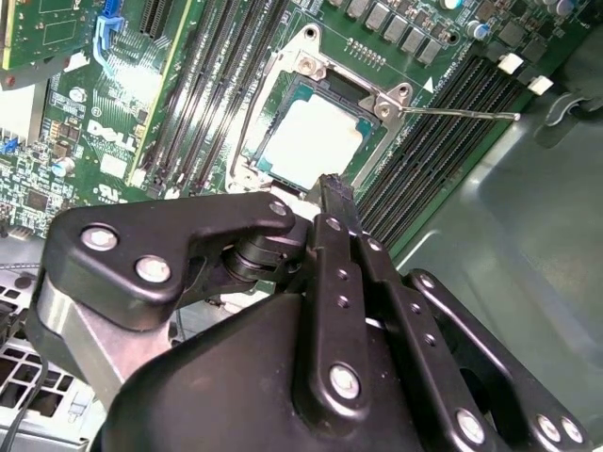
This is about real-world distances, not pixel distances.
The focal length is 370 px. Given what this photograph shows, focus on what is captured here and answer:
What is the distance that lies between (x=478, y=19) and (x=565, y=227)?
105 mm

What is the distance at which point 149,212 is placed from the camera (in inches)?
3.34

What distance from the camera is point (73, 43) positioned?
0.151 metres

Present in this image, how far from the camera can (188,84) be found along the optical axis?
0.615ft

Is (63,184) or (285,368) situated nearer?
(285,368)

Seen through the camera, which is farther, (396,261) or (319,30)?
(396,261)

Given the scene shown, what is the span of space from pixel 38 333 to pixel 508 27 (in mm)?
215

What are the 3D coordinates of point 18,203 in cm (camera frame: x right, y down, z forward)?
(-17.5, -1.2, 22.8)

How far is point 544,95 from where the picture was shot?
7.69 inches

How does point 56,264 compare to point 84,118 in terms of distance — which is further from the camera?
point 84,118

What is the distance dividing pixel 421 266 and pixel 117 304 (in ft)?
0.644

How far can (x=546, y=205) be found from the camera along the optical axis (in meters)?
0.173

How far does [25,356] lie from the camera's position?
0.797ft

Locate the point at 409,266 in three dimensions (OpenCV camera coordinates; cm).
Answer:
(7.1, 2.8, 24.2)

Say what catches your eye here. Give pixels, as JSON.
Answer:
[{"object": "locking lever", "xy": [462, 113]}]

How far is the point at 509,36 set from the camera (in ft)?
0.575

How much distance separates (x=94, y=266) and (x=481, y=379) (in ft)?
0.326

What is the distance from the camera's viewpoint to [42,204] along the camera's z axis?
0.229m
